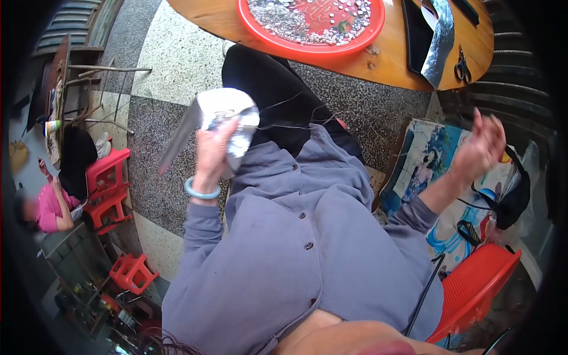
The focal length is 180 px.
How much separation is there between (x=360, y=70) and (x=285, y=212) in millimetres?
261

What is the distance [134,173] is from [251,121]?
1.510m

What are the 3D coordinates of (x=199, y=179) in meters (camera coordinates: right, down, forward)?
(-0.142, 0.004, 0.293)

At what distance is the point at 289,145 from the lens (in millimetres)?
381

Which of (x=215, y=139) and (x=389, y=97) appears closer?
(x=215, y=139)

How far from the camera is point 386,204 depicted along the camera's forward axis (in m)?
0.817

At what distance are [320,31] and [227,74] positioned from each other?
0.775ft

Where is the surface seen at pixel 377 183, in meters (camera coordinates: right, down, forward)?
(0.587, 0.038, 1.005)

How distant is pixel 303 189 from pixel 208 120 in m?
0.214

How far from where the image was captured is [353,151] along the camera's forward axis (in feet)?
1.205

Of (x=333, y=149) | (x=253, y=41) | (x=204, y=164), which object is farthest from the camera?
(x=333, y=149)

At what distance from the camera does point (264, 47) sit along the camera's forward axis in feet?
0.737

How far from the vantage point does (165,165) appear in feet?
1.215

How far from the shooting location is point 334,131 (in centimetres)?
36.3

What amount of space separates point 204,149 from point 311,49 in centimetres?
23.3

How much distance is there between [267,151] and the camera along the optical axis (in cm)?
39.6

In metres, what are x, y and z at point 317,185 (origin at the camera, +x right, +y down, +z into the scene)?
(0.066, 0.015, 0.332)

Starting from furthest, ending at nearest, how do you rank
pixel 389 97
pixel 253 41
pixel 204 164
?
pixel 389 97, pixel 204 164, pixel 253 41

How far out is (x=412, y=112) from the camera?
81.4 cm

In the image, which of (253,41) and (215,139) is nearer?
(253,41)

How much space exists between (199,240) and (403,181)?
89.4cm

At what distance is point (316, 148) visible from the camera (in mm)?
339
